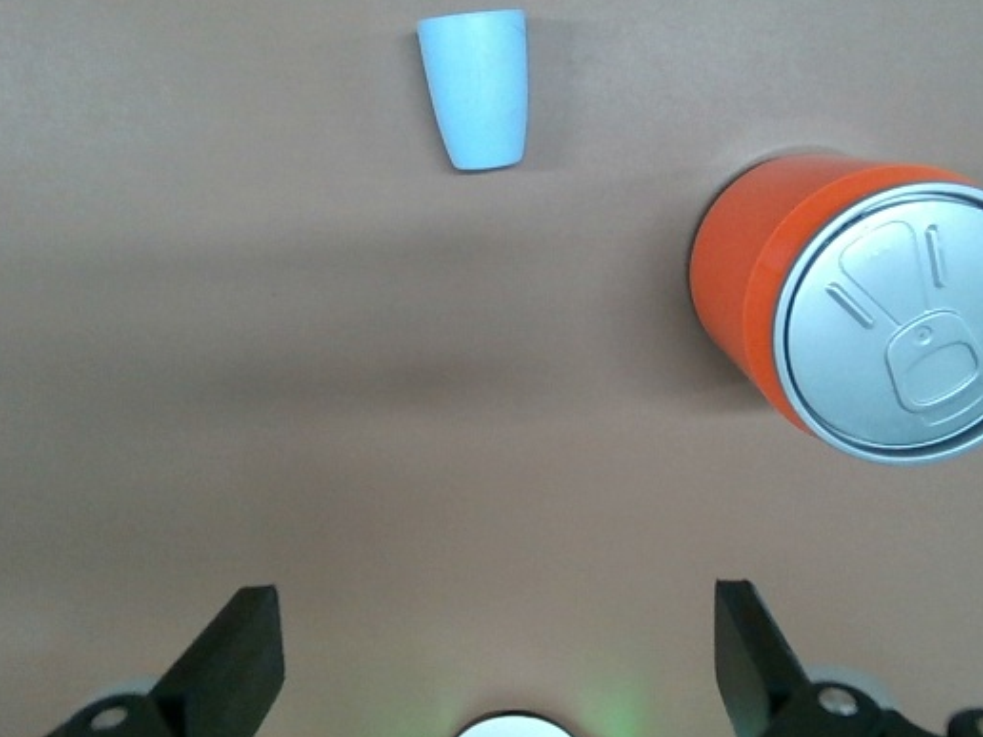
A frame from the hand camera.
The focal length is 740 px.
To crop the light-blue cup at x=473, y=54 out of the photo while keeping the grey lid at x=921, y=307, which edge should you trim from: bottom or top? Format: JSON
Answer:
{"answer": "top"}
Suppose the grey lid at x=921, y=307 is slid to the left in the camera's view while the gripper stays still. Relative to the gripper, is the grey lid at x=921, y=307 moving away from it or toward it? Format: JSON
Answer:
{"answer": "toward it"}
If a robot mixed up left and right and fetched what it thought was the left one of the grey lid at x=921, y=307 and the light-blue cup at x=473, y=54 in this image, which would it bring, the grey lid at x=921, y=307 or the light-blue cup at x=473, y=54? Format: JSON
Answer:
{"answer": "the grey lid"}
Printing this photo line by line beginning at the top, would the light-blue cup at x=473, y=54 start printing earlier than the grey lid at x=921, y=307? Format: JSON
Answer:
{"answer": "yes"}
